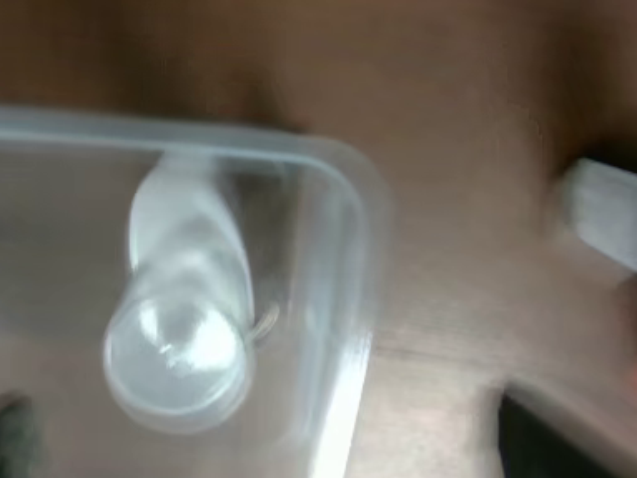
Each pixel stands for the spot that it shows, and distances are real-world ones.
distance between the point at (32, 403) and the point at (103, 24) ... 20 centimeters
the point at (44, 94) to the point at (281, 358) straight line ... 17 centimeters
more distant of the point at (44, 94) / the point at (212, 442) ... the point at (212, 442)
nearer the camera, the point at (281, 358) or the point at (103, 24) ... the point at (103, 24)
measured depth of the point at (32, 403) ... 27 centimeters
